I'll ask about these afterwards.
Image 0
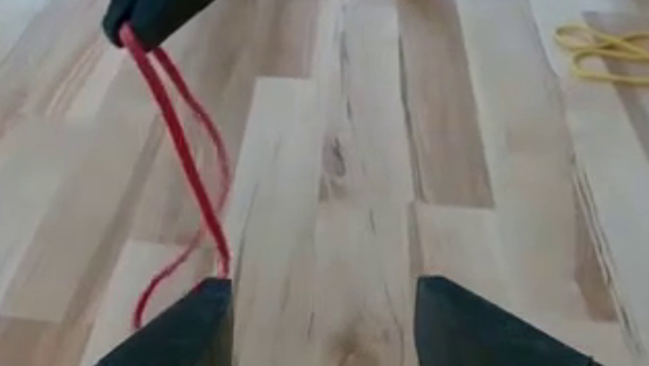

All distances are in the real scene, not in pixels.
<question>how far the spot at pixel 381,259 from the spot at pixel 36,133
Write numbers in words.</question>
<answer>Two hundred three millimetres.</answer>
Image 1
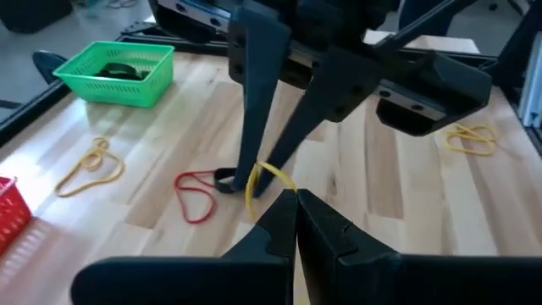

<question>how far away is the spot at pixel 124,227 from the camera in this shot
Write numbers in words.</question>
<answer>Two hundred ninety-seven millimetres.</answer>
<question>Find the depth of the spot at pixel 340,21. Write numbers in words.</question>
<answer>One hundred thirty-two millimetres.</answer>
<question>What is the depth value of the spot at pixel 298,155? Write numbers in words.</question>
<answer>Three hundred sixty-seven millimetres.</answer>
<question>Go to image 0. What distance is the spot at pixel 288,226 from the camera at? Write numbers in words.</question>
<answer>Three hundred twenty-two millimetres.</answer>
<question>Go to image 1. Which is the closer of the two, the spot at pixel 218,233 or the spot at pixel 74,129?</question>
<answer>The spot at pixel 218,233.</answer>
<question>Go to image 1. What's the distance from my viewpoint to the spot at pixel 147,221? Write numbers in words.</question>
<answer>Three hundred two millimetres.</answer>
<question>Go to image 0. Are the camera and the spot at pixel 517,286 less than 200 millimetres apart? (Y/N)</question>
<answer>N.</answer>
